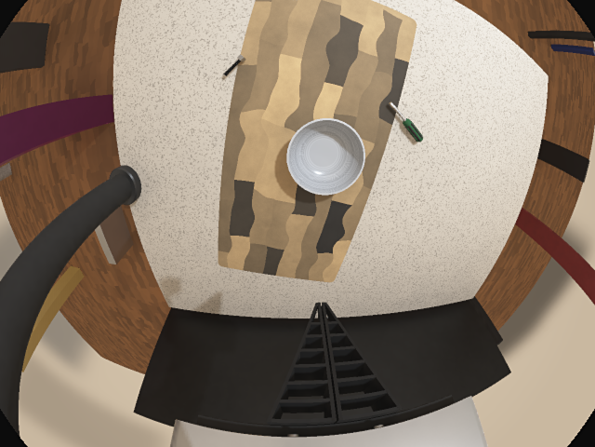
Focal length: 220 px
> Along the viewing direction, how far away is the screwdriver at (x=409, y=125)? (in cm) No need to be exact. Just the number.
33
> Which of the bolt at (x=235, y=63) and the bowl at (x=325, y=156) is at the front, depth-wise?
bolt
> Hey, which is nearer the camera, the point at (x=181, y=132) or the point at (x=171, y=356)?
point at (x=181, y=132)
> What is the distance between the camera and the point at (x=473, y=281)? (in cm) No need to be exact. Just the number.
60
> What distance separates the screwdriver at (x=409, y=125) from the bolt at (x=235, y=63)? (in cm) No need to be exact. Just the number.
32
> does the point at (x=432, y=82) sit closer to the lens than the point at (x=185, y=209) does
yes
> Given 100 cm, is the point at (x=280, y=376) nearer the camera than that?
yes
